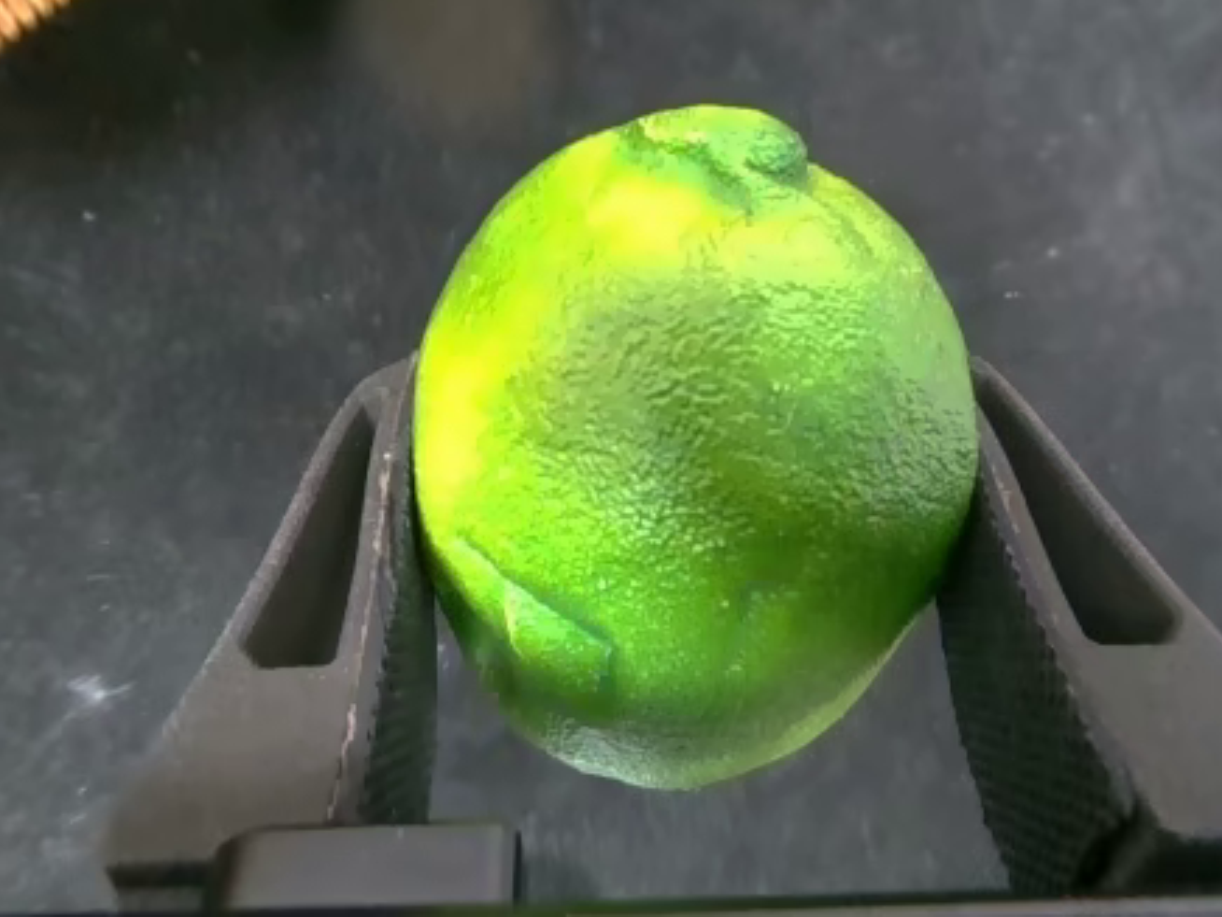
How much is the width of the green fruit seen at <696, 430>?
about 5.5 cm
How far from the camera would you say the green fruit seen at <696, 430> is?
about 7.2 cm
